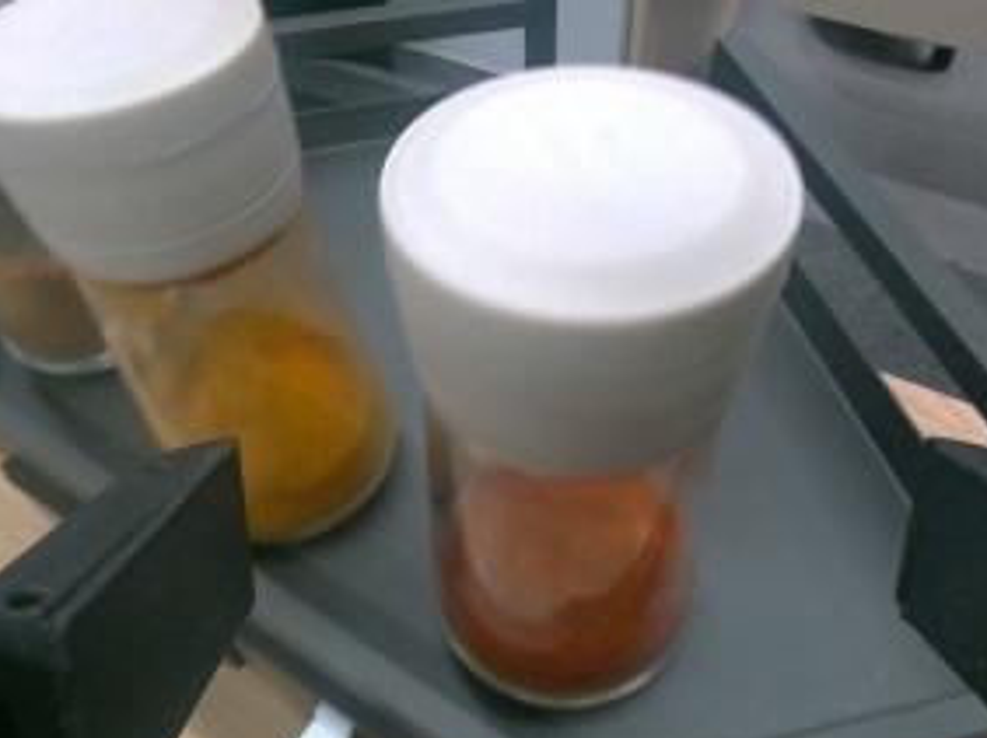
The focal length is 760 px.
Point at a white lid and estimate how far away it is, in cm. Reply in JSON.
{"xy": [596, 190], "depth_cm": 9.8}
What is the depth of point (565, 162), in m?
0.10
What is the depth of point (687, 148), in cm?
10.4
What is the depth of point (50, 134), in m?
0.12
